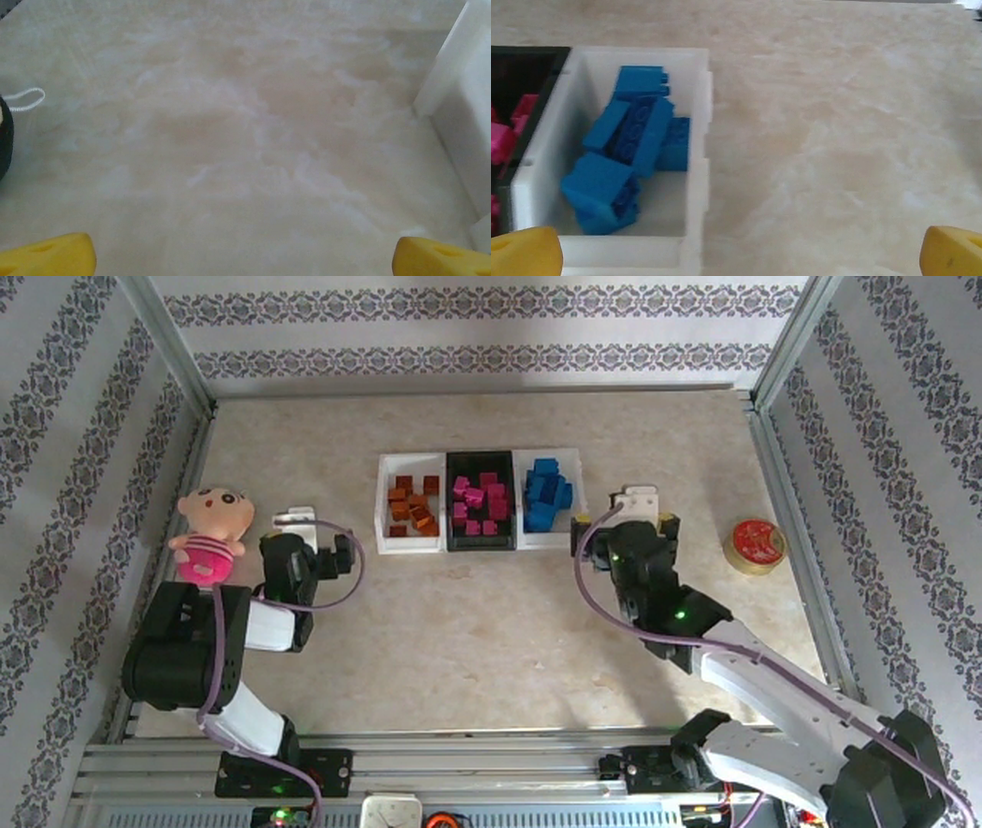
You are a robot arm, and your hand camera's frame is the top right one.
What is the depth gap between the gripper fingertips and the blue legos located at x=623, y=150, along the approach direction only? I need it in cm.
17.4 centimeters
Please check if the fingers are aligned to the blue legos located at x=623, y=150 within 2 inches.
no
